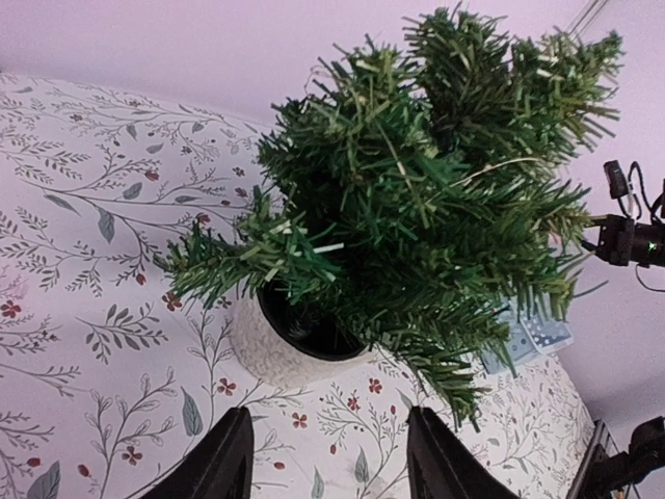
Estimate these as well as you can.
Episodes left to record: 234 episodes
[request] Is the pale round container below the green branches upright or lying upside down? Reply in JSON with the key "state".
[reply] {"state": "upright"}
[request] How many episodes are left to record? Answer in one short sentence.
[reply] There are 234 episodes left to record.
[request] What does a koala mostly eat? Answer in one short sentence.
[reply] A koala mostly eats eucalyptus leaves.
[request] camera to the pot at column 271, row 348 distance pls
[centimetres] Use a full sentence.
[reply] The camera sees the pot at column 271, row 348 at a depth of 22.3 centimetres.
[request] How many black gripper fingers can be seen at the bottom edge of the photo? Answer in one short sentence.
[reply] There are two black gripper fingers at the bottom edge.
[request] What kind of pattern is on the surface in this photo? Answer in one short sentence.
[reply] The surface is pale with a pattern of leaves, stems and small red flowers.
